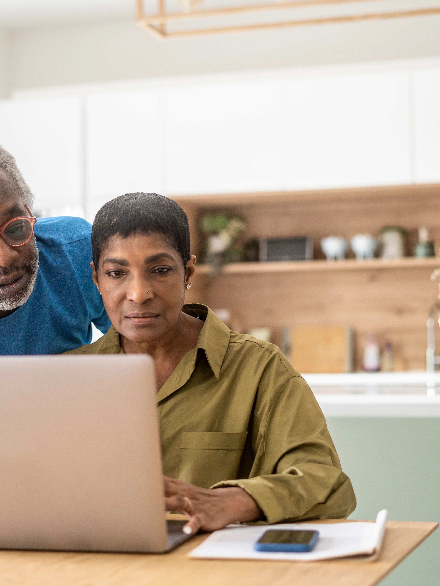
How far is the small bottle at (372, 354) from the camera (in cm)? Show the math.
Opposite edges: (370, 333), (371, 371)
Real size parallel to the image plane ≈ 20.1 cm
Apparent size = √((371 - 370)² + (371 - 333)²) = 38 px
Focal length ≈ 850 px
Distance from the camera = focal length × real size / apparent size = 850 × 20.1 / 38 = 449.6 cm
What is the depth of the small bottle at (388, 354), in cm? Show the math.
Opposite edges: (388, 340), (388, 372)
Real size parallel to the image plane ≈ 16.4 cm
Apparent size = 372 - 340 = 32 px
Distance from the camera = focal length × real size / apparent size = 850 × 16.4 / 32 = 435.6 cm
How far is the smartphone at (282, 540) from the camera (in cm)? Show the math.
Opposite edges: (256, 540), (318, 540)
Real size parallel to the image plane ≈ 7.5 cm
Apparent size = 318 - 256 = 62 px
Distance from the camera = focal length × real size / apparent size = 850 × 7.5 / 62 = 102.8 cm
